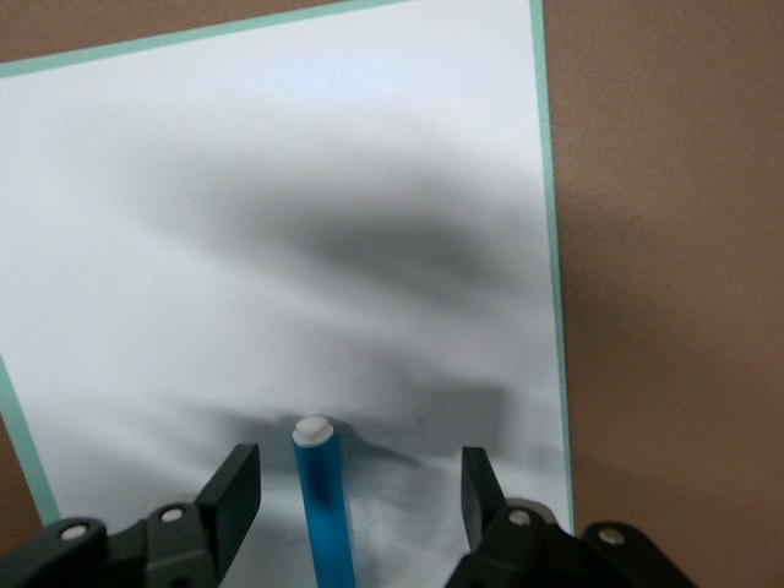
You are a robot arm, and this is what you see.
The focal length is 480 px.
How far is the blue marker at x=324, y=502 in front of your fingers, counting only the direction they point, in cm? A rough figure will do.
Approx. 1cm.

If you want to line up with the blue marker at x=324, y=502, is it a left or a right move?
Pretty sure it's left.

